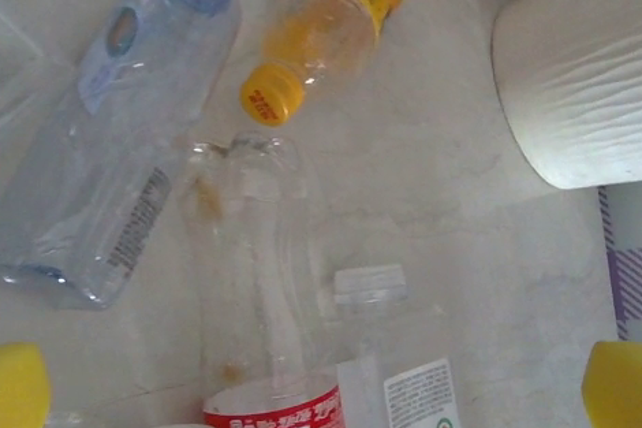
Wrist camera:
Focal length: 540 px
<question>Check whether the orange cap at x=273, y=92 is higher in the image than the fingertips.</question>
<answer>Yep.</answer>
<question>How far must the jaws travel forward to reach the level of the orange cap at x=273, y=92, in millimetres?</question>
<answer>That'd be 193 millimetres.</answer>
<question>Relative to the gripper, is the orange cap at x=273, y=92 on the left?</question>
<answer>yep</answer>
